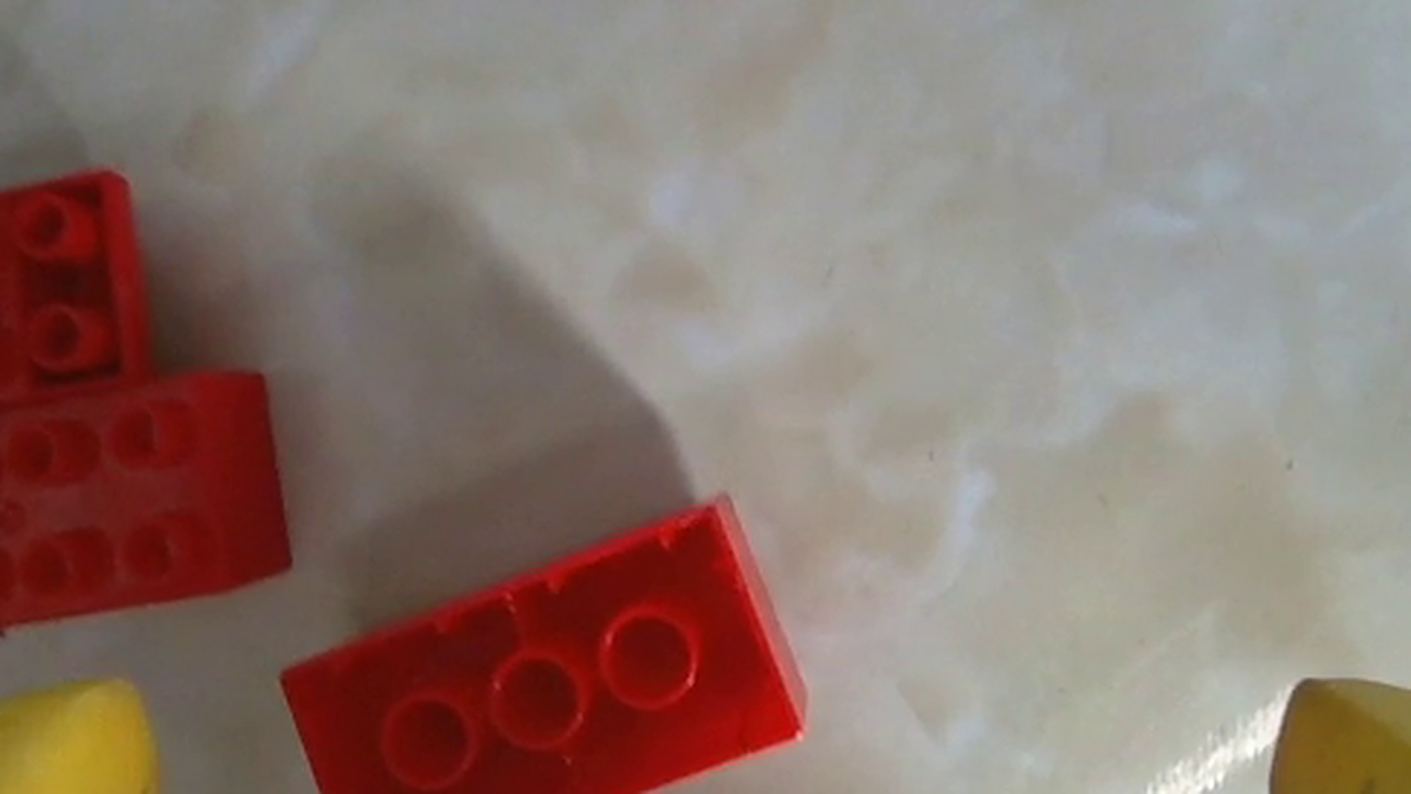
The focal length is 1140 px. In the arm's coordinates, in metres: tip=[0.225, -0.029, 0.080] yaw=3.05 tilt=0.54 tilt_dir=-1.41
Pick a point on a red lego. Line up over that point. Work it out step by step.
Red lego: pixel (508, 714)
Spot straight below the gripper: (780, 604)
Gap right in the picture: about -0.036 m
Gap up in the picture: about -0.013 m
Picture right, in the arm's axes = (cos(yaw), sin(yaw)) = (cos(3.05), sin(3.05)) = (-0.996, 0.091)
Picture up, in the arm's axes = (-sin(yaw), cos(yaw)) = (-0.091, -0.996)
Move = gap right * picture right + gap up * picture up = -0.036 * (-0.996, 0.091) + (-0.013) * (-0.091, -0.996) = (0.037, 0.010) m
Target = tip + move = (0.225, -0.029) + (0.037, 0.010) = (0.262, -0.019) m
Distance to move = sqrt(0.037^2 + 0.010^2) = 0.038 m
Lined up before the move (within 0.02 m)? 0.038 >= 0.02, so no
